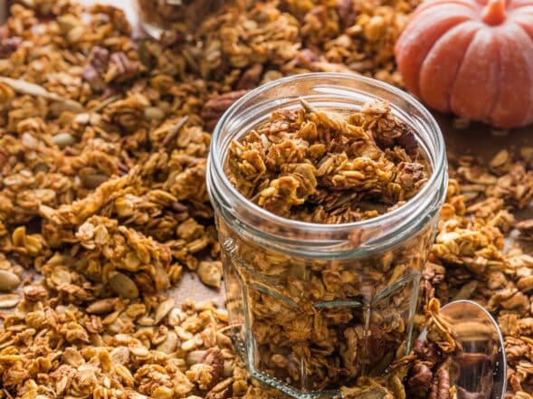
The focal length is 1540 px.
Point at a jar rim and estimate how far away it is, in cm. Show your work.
Position in the image: (316, 227)
Edges: (206, 172), (444, 156)
Size in the image = sqrt((444 - 206)^2 + (172 - 156)^2) = 239 px
Physical size ≈ 8.1 cm
Depth = focal length * physical size / size in the image = 1540 * 8.1 / 239 = 52.2 cm
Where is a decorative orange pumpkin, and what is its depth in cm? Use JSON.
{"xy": [489, 53], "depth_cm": 64.9}
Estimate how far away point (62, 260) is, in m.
0.608
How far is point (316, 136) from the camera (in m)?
0.545
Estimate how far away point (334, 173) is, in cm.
53.6
